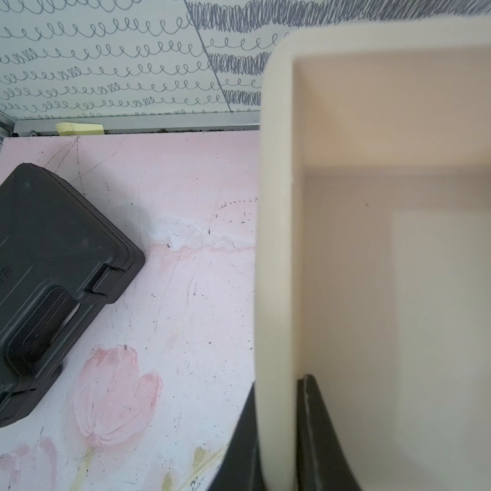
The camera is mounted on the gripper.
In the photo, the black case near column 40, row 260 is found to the left of the gripper.
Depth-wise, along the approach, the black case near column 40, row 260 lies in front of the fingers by 20.2 centimetres.
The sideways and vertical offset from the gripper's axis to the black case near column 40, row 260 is 26.9 centimetres left and 7.0 centimetres down.
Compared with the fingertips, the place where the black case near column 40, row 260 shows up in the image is higher.
